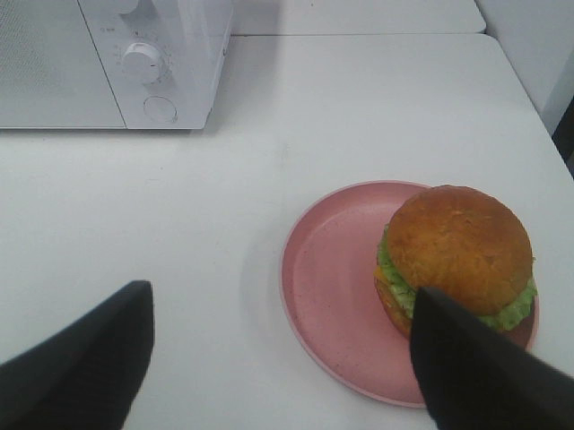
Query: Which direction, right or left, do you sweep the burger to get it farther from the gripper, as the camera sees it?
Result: right
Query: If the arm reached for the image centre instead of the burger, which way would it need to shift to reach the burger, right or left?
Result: right
